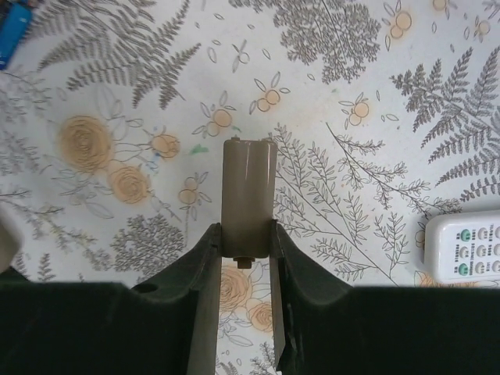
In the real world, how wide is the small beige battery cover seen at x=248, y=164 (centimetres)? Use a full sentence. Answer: The real-world width of the small beige battery cover seen at x=248, y=164 is close to 2.3 centimeters.
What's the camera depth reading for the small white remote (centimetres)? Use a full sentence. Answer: The small white remote has a depth from the camera of 20.6 centimeters.
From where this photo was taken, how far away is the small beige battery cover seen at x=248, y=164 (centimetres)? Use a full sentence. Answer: The small beige battery cover seen at x=248, y=164 lies at roughly 13.6 centimeters from the camera.
